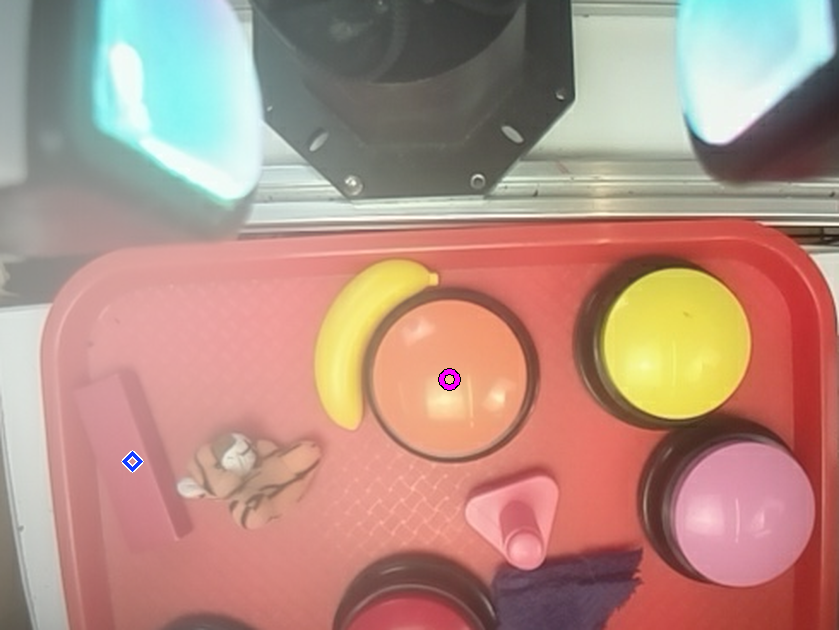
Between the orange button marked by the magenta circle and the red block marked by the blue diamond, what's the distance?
171 millimeters

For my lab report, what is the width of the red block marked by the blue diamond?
33 millimeters

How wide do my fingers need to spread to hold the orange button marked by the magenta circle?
79 millimeters

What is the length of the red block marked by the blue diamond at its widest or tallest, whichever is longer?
89 millimeters

